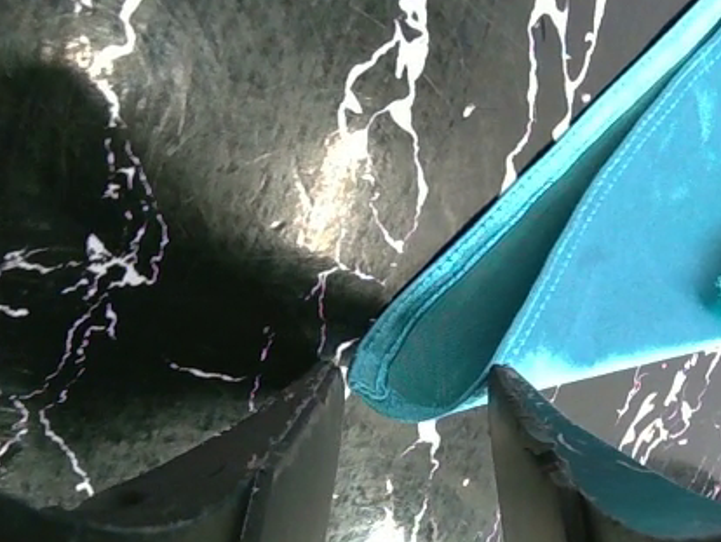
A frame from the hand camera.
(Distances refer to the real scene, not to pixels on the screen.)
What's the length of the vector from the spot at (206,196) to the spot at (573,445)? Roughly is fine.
roughly 0.08 m
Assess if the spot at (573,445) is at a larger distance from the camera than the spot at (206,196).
nope
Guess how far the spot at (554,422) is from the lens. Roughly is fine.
roughly 0.11 m
